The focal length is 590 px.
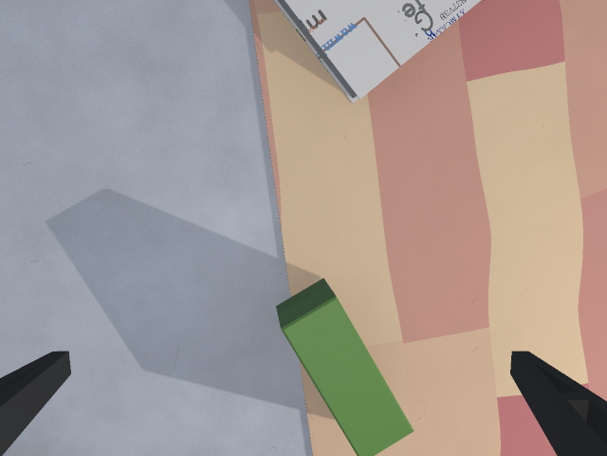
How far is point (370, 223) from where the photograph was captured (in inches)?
12.32

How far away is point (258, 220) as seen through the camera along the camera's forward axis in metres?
0.309

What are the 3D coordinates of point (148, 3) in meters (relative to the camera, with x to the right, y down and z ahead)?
(-0.076, -0.111, 0.293)

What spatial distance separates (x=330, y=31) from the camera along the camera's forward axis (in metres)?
0.280

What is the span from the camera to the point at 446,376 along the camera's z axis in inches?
12.84

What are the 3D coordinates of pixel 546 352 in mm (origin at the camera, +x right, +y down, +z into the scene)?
(139, 71, 331)

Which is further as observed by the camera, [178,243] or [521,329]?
[521,329]

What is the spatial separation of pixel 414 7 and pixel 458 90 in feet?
0.171

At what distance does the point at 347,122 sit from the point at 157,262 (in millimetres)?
122

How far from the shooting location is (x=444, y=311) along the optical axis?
0.322m

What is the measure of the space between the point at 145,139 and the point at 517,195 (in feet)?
0.657

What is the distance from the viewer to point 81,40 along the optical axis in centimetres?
29.1

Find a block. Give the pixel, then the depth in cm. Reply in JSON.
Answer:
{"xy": [342, 370], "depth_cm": 27.2}

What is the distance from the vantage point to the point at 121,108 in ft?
0.973

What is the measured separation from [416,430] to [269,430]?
0.082 metres

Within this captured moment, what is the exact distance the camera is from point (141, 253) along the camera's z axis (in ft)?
1.000
